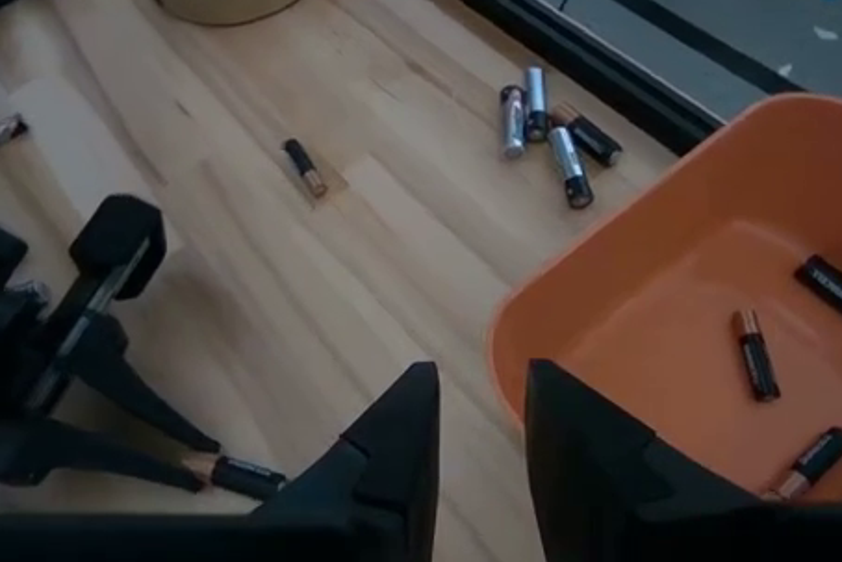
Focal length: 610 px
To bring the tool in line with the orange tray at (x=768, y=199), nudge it right.
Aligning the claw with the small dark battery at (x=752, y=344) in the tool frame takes 14.9 cm right and 7.1 cm down.
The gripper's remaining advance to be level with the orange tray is 20.0 cm.
